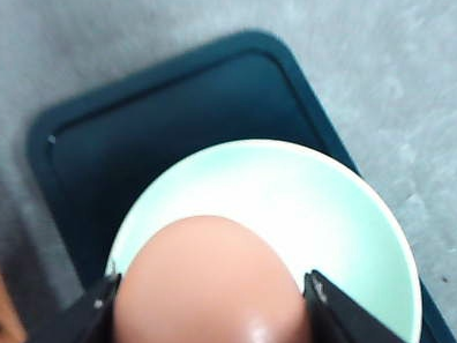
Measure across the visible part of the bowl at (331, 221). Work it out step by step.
Real size: about 12.5 cm
Edges: (140, 196), (413, 260)
Size in the image = sqrt((413 - 140)^2 + (260 - 196)^2) = 280 px
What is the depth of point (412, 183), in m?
0.313
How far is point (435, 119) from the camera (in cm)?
32.4
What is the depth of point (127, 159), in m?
0.292
